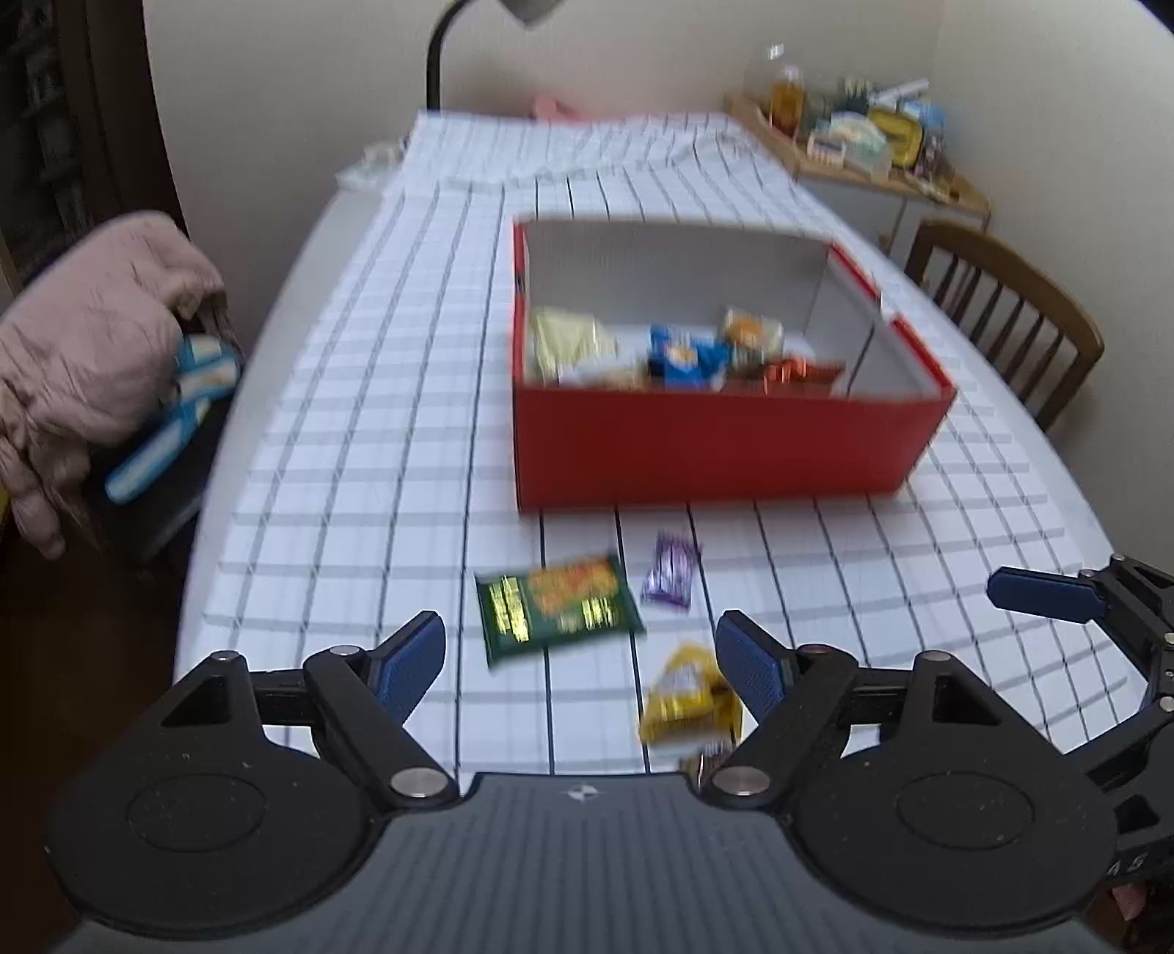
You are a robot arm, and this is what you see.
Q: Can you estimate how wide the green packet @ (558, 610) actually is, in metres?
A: 0.046
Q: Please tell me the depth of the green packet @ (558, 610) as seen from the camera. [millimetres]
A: 290
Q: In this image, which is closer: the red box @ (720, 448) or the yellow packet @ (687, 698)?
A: yellow packet
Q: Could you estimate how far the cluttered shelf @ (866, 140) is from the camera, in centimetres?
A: 83.8
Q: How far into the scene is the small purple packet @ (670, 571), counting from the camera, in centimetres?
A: 31.4
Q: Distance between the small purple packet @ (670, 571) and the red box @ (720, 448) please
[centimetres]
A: 7.6
